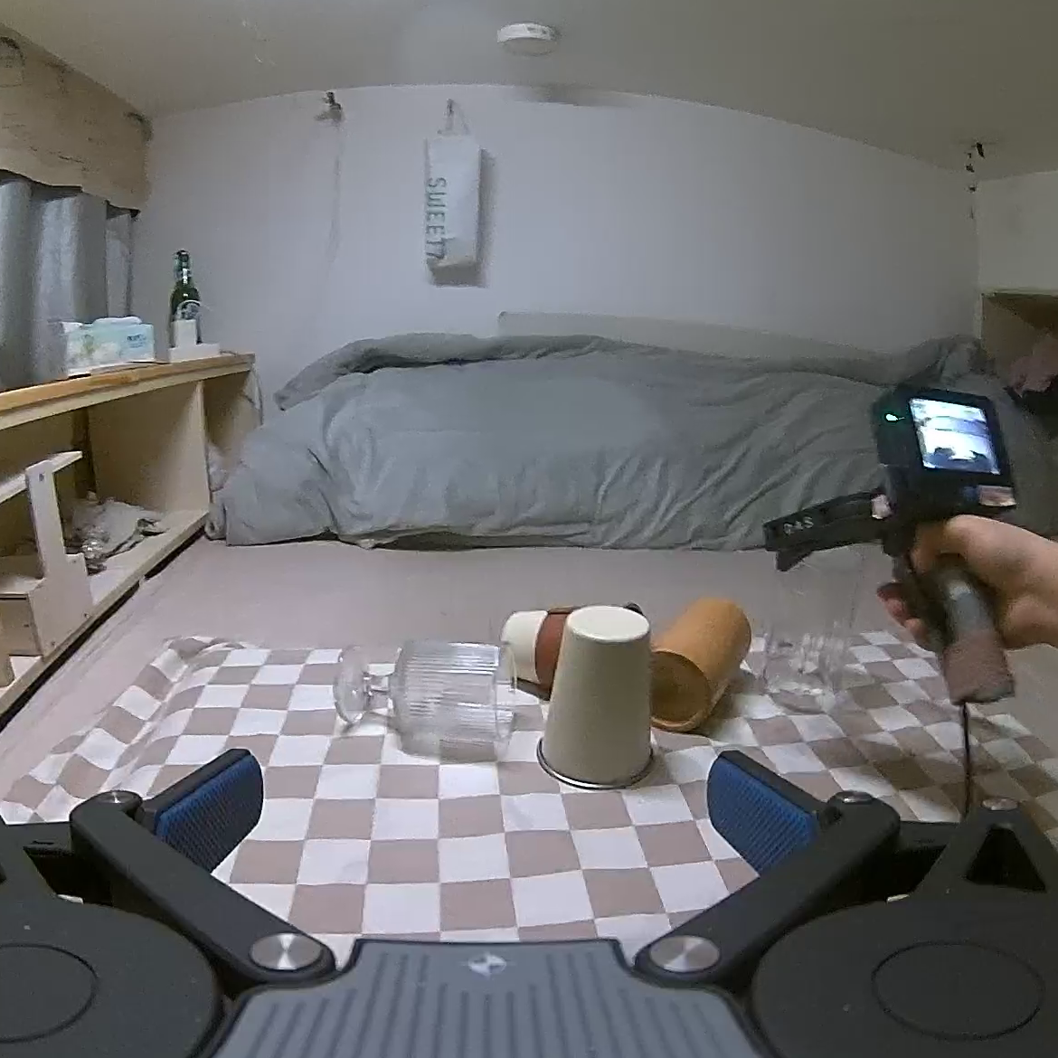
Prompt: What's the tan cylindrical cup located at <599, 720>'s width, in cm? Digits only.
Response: 6.3

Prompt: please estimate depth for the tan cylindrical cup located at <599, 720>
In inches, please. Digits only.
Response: 16.5

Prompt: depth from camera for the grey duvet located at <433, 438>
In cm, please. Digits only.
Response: 112.7

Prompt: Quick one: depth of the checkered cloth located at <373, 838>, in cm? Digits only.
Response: 37.8

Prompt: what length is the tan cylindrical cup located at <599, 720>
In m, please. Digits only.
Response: 0.119

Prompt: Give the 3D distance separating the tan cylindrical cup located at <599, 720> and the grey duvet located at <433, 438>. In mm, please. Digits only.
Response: 806

